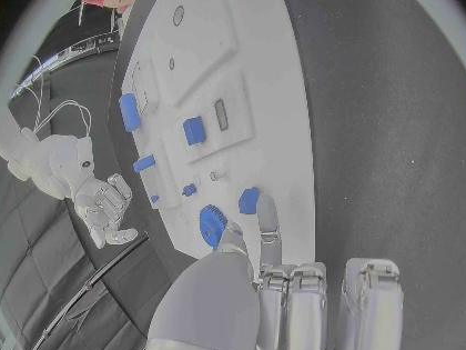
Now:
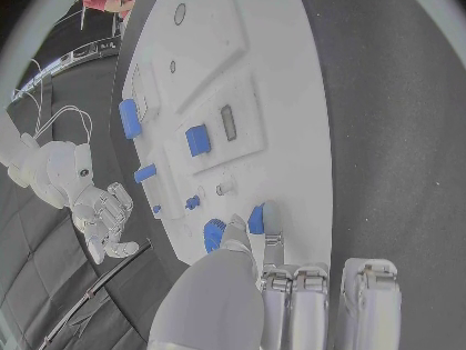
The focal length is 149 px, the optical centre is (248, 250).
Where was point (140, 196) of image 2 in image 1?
[138, 186]
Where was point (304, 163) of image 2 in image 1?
[288, 149]
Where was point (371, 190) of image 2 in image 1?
[348, 171]
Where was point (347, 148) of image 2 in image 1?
[326, 134]
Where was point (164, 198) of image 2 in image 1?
[162, 187]
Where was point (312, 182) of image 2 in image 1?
[295, 166]
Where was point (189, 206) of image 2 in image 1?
[185, 193]
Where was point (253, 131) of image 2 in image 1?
[243, 122]
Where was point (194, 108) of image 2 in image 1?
[191, 102]
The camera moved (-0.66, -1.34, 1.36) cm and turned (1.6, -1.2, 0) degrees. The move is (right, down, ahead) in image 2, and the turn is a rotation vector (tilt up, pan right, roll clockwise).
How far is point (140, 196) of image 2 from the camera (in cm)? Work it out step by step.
In image 1: (138, 186)
Lens distortion: too large to triangulate
Depth by eye ≈ 42.4 cm
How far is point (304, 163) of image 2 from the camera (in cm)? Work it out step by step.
In image 1: (288, 149)
Lens distortion: too large to triangulate
Depth by eye ≈ 10.3 cm
